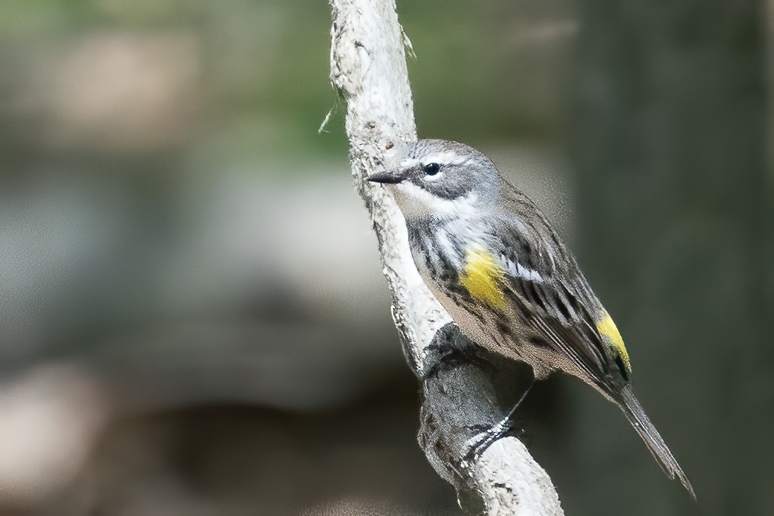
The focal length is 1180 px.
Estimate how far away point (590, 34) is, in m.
0.374
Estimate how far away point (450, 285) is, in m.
0.333
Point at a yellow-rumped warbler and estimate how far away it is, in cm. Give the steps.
Pixel: (510, 276)
Edges: (404, 156), (693, 493)
Apparent span = √((693 - 404)² + (493 - 156)²) = 444 px
Physical span ≈ 12.8 cm
Distance from the camera = focal length · physical span / apparent span = 1180 · 12.8 / 444 = 34.0 cm
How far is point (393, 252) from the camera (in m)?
0.358
